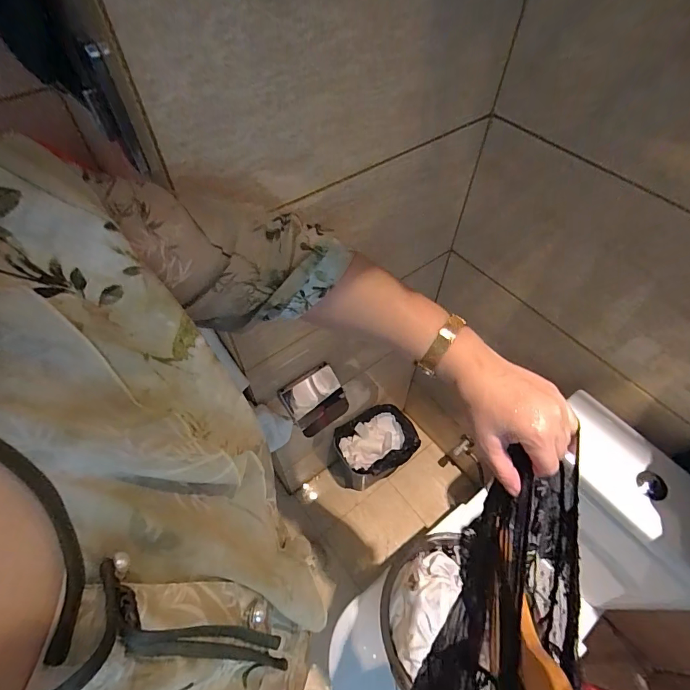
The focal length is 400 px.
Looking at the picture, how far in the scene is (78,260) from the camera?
21.0 centimetres

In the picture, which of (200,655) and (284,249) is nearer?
(200,655)

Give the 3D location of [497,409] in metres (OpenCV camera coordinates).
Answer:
(0.131, 0.055, 0.342)

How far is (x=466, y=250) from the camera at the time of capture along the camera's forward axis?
0.886 metres

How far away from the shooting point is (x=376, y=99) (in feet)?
1.610

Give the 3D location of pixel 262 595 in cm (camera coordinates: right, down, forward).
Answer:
(-4.6, 13.9, 22.1)

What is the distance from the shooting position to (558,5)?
19.00 inches

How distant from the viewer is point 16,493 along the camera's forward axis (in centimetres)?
16.0

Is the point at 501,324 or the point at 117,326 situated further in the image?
the point at 501,324

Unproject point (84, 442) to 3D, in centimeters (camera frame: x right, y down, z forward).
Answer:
(-11.6, 4.3, 17.7)

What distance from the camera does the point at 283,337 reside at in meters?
0.723

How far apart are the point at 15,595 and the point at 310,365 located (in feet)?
2.292

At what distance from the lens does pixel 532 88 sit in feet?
2.057

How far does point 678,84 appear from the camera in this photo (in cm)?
48.9

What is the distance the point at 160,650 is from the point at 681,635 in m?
1.475

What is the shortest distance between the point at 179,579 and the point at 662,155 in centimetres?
72.9

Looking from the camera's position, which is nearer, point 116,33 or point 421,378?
point 116,33

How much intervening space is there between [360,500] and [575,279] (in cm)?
101.1

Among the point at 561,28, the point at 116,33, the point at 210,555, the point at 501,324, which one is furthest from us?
the point at 501,324

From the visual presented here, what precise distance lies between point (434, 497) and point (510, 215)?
1.008m

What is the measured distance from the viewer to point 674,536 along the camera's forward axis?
0.614 m

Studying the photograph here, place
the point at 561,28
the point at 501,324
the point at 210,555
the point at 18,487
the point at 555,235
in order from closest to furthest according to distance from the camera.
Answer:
the point at 18,487
the point at 210,555
the point at 561,28
the point at 555,235
the point at 501,324

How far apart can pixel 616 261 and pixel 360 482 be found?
106.7 centimetres
